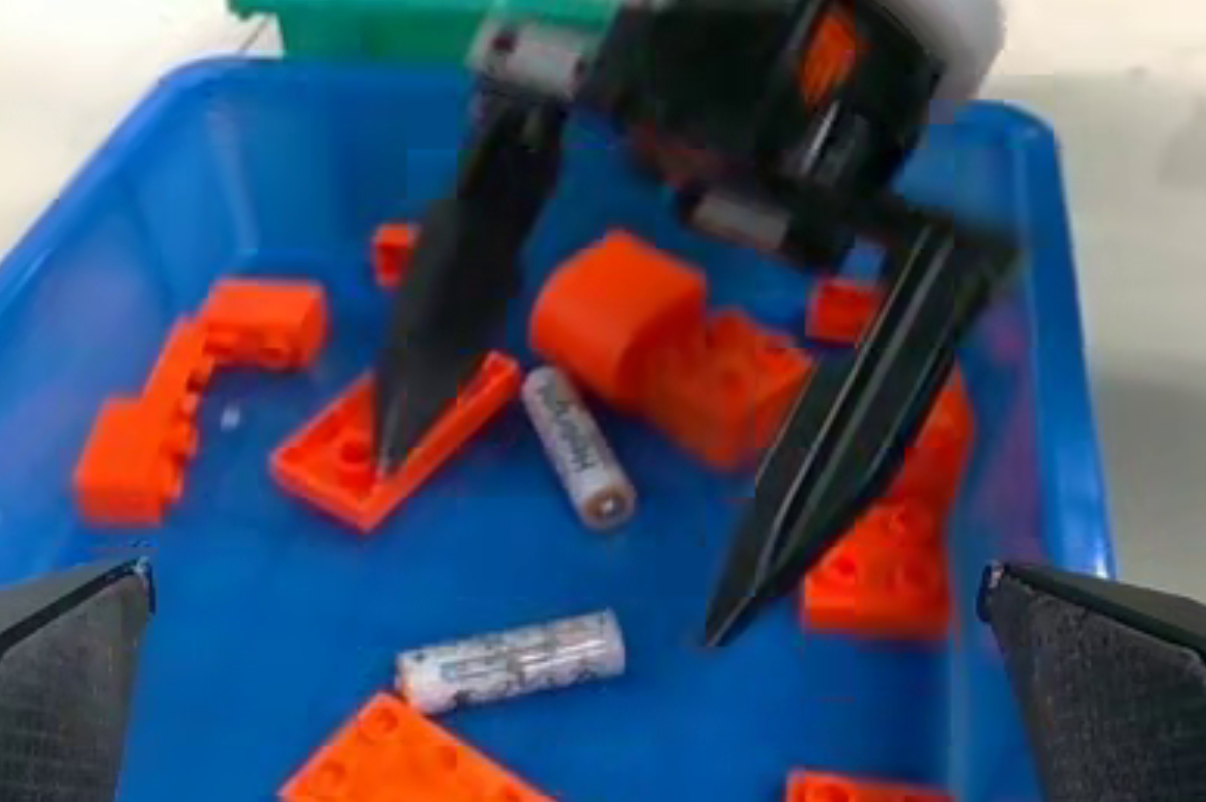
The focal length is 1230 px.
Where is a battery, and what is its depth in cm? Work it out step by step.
Location: (551, 654)
Endpoints: (399, 686), (621, 640)
Apparent size = sqrt((621 - 399)^2 + (686 - 640)^2) = 227 px
Physical size: about 4.5 cm
Distance = focal length * physical size / apparent size = 1230 * 4.5 / 227 = 24.4 cm
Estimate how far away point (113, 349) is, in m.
0.30
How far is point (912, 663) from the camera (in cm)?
24.6
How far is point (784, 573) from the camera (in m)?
0.20
